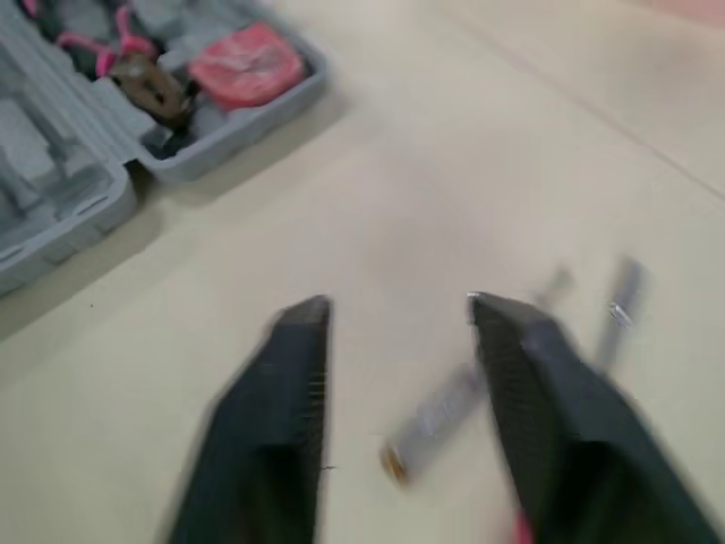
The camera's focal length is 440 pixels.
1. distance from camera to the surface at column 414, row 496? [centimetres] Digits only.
17.1
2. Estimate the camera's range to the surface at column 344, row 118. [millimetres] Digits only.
263
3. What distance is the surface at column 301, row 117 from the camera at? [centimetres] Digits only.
26.3
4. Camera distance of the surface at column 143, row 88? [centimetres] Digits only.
24.8
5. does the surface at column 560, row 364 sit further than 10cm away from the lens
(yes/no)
No.
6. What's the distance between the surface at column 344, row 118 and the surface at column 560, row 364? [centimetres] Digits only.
22.7
